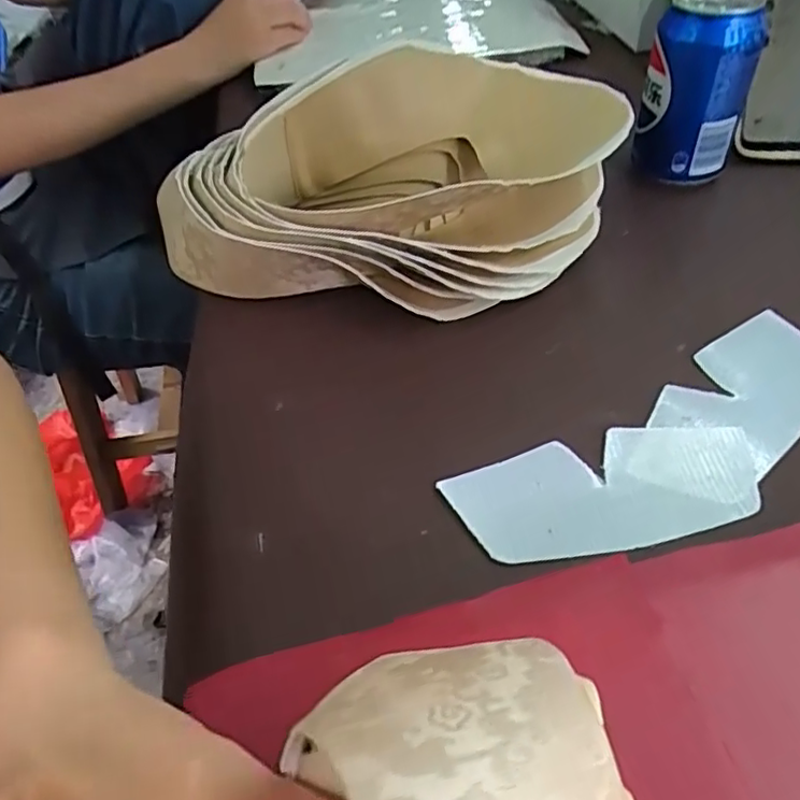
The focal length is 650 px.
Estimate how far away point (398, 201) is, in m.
0.36
